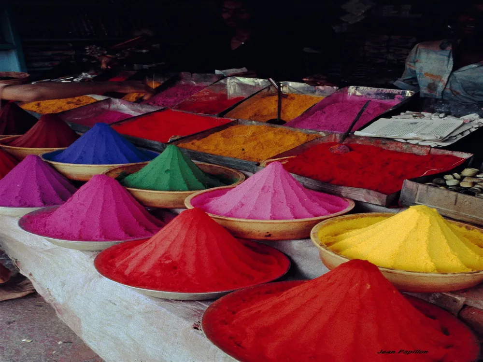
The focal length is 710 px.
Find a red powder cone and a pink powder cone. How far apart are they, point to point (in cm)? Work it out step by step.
Red powder cone: pixel (192, 259), depth ≈ 141.6 cm
Pink powder cone: pixel (270, 198), depth ≈ 157.6 cm
Difference across the image ≈ 20.0 cm
Depth difference = 157.6 - 141.6 = 16.0 cm
Straight-line distance = √(difference across the image² + depth difference²) = √(20.0² + 16.0²) = 25.6 cm
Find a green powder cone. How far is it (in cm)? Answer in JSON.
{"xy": [171, 174], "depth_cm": 178.3}
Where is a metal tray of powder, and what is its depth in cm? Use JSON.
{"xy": [356, 190], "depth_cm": 162.9}
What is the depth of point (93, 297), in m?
1.580
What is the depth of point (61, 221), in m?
1.649
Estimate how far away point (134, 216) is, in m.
1.667
